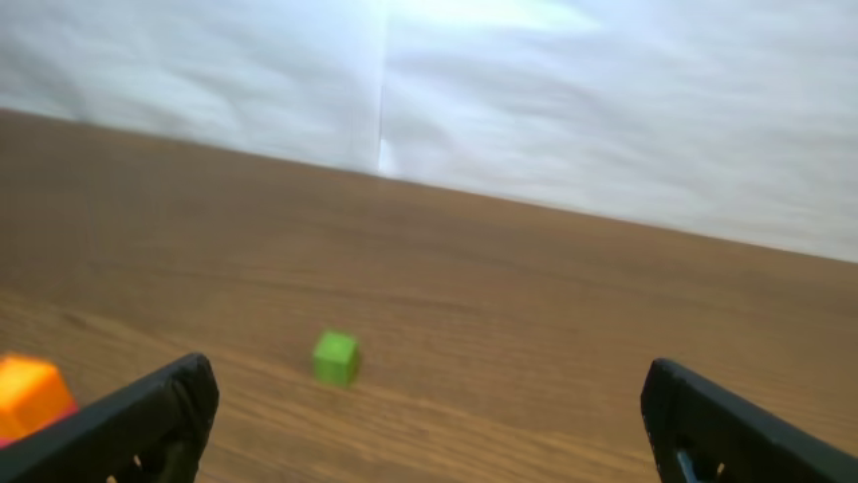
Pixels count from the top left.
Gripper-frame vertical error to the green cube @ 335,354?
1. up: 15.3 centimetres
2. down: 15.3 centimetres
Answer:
2. down: 15.3 centimetres
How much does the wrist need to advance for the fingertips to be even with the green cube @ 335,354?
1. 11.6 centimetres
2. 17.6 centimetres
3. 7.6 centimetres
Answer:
2. 17.6 centimetres
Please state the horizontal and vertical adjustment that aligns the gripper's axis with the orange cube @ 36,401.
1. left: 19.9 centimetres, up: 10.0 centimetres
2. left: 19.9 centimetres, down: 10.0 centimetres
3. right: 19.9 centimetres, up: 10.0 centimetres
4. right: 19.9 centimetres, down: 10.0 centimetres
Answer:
2. left: 19.9 centimetres, down: 10.0 centimetres
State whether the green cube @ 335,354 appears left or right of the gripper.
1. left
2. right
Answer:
1. left
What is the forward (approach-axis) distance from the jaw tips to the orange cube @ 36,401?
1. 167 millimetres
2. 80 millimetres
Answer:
2. 80 millimetres
